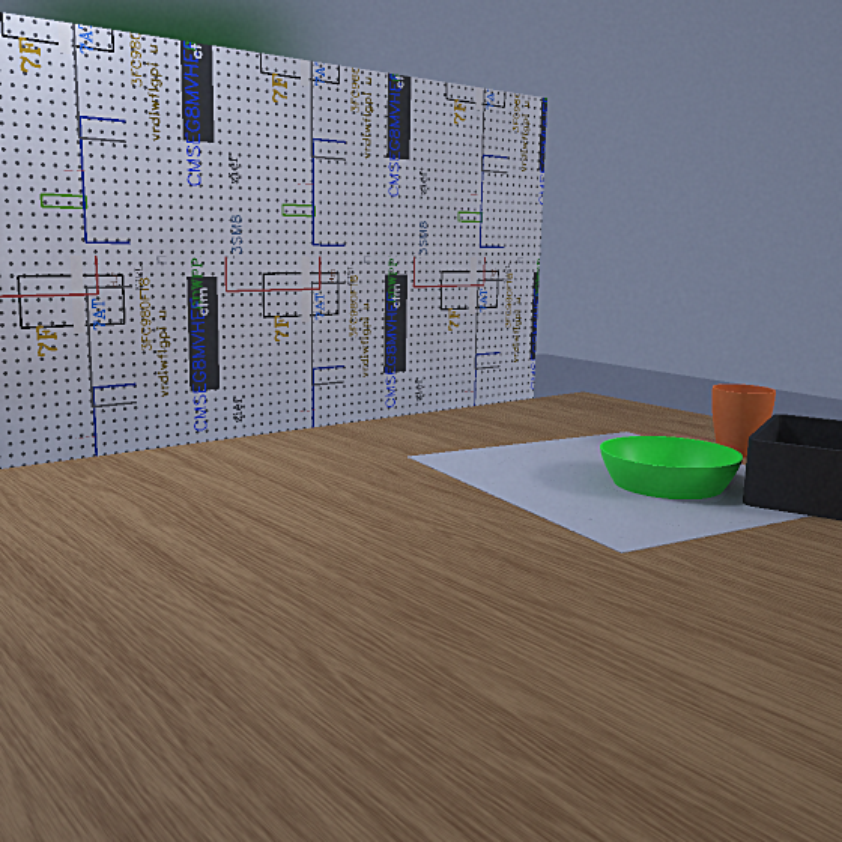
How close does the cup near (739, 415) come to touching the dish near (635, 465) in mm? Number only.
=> 70
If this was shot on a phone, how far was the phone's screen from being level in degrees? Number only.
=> 79
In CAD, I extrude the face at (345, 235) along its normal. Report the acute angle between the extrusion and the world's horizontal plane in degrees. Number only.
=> 0
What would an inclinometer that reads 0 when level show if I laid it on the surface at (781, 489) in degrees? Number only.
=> 90
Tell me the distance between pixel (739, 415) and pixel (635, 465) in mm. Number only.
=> 176
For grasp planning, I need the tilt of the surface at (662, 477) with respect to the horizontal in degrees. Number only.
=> 68
